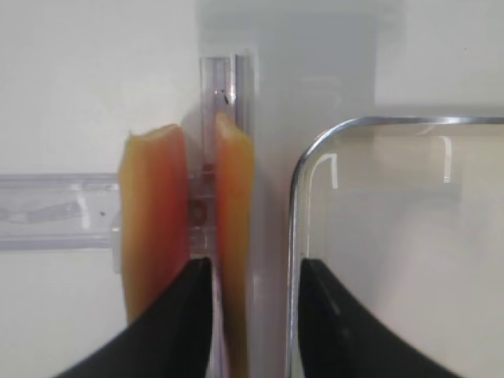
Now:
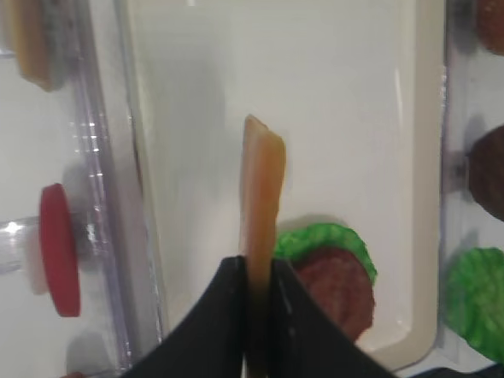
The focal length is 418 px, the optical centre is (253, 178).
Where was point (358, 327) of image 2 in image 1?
out of view
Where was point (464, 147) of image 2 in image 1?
out of view
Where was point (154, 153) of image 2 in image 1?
hidden
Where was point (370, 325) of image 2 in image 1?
out of view
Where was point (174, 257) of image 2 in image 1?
out of view
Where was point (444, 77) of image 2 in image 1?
out of view
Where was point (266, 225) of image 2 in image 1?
moved
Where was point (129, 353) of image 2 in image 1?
out of view
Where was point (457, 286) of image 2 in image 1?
out of view
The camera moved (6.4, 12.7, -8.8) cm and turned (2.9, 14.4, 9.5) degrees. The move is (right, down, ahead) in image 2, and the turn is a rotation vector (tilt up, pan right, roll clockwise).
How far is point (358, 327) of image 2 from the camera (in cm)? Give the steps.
In image 1: out of view, so can't triangulate
Estimated depth ≈ 33.8 cm
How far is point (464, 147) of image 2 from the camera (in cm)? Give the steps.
In image 1: out of view, so can't triangulate
Estimated depth ≈ 38.7 cm
